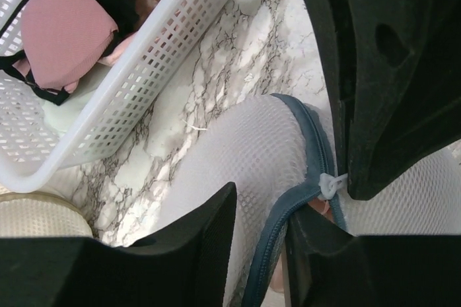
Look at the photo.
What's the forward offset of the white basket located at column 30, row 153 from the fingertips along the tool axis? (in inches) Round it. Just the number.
4
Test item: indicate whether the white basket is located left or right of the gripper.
left
